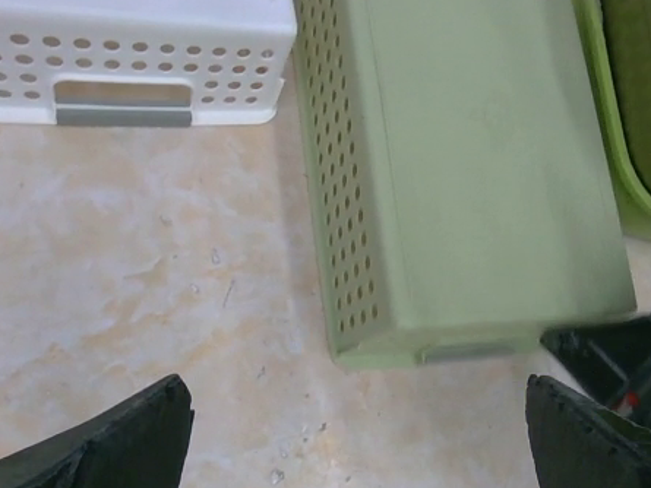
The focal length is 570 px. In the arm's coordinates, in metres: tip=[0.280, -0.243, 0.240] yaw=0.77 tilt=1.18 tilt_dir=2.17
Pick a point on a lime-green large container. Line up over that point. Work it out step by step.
Lime-green large container: at (467, 215)
Spot straight below the gripper: (224, 442)
Error right in the picture ≈ 0.123 m
Error up in the picture ≈ 0.134 m
Picture right, in the arm's axes = (cos(yaw), sin(yaw)) = (cos(0.77), sin(0.77)) = (0.718, 0.696)
Picture up, in the arm's axes = (-sin(yaw), cos(yaw)) = (-0.696, 0.718)
Move = error right * picture right + error up * picture up = 0.123 * (0.718, 0.696) + 0.134 * (-0.696, 0.718) = (-0.005, 0.182) m
Goal = tip + move = (0.280, -0.243) + (-0.005, 0.182) = (0.275, -0.061) m
Length of the move = sqrt((-0.005)^2 + 0.182^2) = 0.182 m
Lined up already (within 0.02 m)? 0.182 >= 0.02, so no
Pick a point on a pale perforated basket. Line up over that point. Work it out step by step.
Pale perforated basket: at (50, 46)
Spot straight below the gripper: (224, 442)
Error right in the picture ≈ -0.116 m
Error up in the picture ≈ 0.198 m
Picture right, in the arm's axes = (cos(yaw), sin(yaw)) = (cos(0.77), sin(0.77)) = (0.718, 0.696)
Picture up, in the arm's axes = (-sin(yaw), cos(yaw)) = (-0.696, 0.718)
Move = error right * picture right + error up * picture up = -0.116 * (0.718, 0.696) + 0.198 * (-0.696, 0.718) = (-0.221, 0.061) m
Goal = tip + move = (0.280, -0.243) + (-0.221, 0.061) = (0.059, -0.182) m
Length of the move = sqrt((-0.221)^2 + 0.061^2) = 0.229 m
Lined up already (within 0.02 m)? 0.229 >= 0.02, so no
